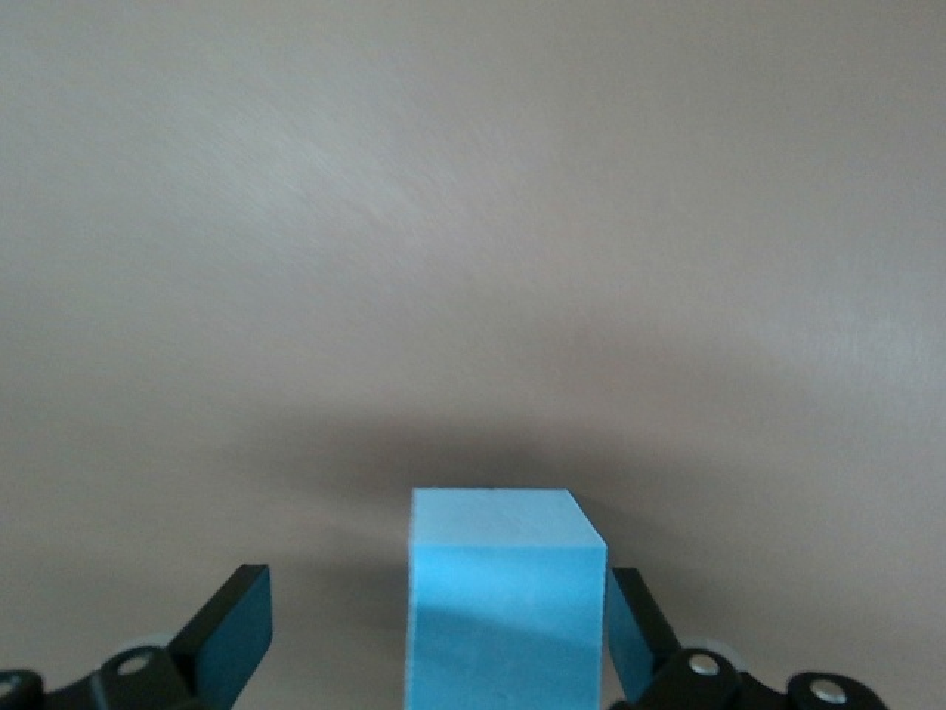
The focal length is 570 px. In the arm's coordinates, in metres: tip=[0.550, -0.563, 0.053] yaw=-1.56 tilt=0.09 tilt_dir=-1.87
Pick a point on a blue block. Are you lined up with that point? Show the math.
Blue block: at (507, 561)
Going straight down, the gripper lands at: (441, 578)
Error right in the image ≈ 0.019 m
Error up in the image ≈ 0.004 m
Image right, in the arm's axes = (cos(yaw), sin(yaw)) = (cos(-1.56), sin(-1.56)) = (0.011, -1.000)
Image up, in the arm's axes = (-sin(yaw), cos(yaw)) = (1.000, 0.011)
Move = error right × image right + error up × image up = 0.019 × (0.011, -1.000) + 0.004 × (1.000, 0.011) = (0.004, -0.019) m
New position = tip + move = (0.550, -0.563) + (0.004, -0.019) = (0.554, -0.582) m
Distance to move = √(0.004² + (-0.019)²) = 0.019 m
Lined up (within 0.02 m)? 0.019 < 0.02, so yes
